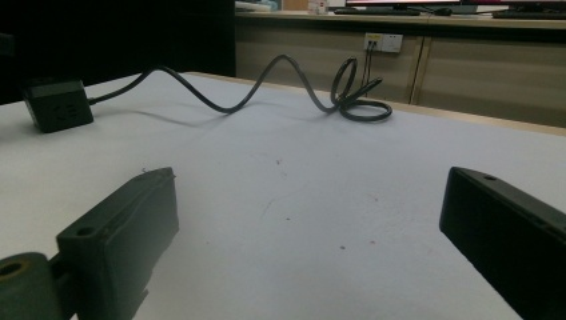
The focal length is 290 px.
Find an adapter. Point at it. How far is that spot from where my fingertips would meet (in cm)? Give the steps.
Where the fingertips would meet: at (305, 176), depth ≈ 11.2 cm
Adapter: at (54, 96), depth ≈ 34.8 cm
Forward = object depth - fingertip depth = 34.8 - 11.2 = 23.6 cm
Right of the fingertips ≈ -28.5 cm
Down from the fingertips ≈ -8.3 cm
Distance = sqrt(forward^2 + right^2 + down^2) = sqrt(23.6^2 + (-28.5)^2 + (-8.3)^2) = 37.9 cm
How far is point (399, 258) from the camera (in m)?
0.187
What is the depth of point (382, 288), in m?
0.168
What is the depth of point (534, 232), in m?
0.063
